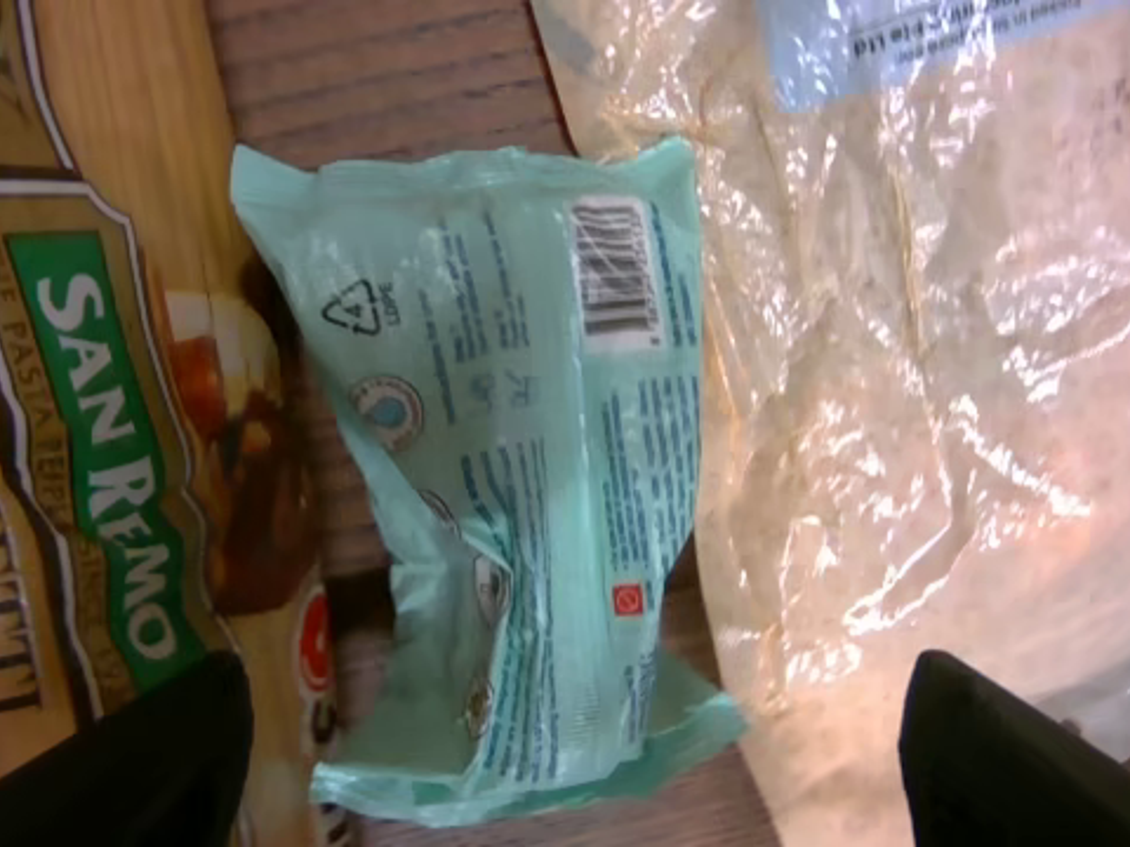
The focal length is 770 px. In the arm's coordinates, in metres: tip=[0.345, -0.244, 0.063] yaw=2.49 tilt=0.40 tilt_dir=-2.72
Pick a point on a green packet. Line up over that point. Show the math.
Green packet: pixel (486, 271)
Going straight down, the gripper lands at: (519, 605)
Error right in the picture: about -0.005 m
Error up in the picture: about 0.056 m
Picture right, in the arm's axes = (cos(yaw), sin(yaw)) = (cos(2.49), sin(2.49)) = (-0.795, 0.606)
Picture up, in the arm's axes = (-sin(yaw), cos(yaw)) = (-0.606, -0.795)
Move = error right * picture right + error up * picture up = -0.005 * (-0.795, 0.606) + 0.056 * (-0.606, -0.795) = (-0.030, -0.048) m
Target = tip + move = (0.345, -0.244) + (-0.030, -0.048) = (0.315, -0.292) m
Distance to move = sqrt((-0.030)^2 + (-0.048)^2) = 0.057 m
Already lined up (within 0.02 m)? 0.057 >= 0.02, so no
